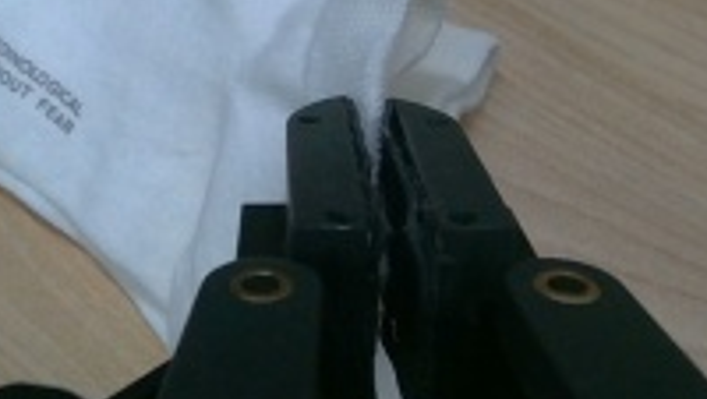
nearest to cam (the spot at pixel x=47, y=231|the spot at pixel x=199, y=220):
the spot at pixel x=199, y=220
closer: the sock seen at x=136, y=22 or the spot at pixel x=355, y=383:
the spot at pixel x=355, y=383
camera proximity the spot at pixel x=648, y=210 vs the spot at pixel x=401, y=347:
the spot at pixel x=401, y=347
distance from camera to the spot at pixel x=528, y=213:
152 millimetres
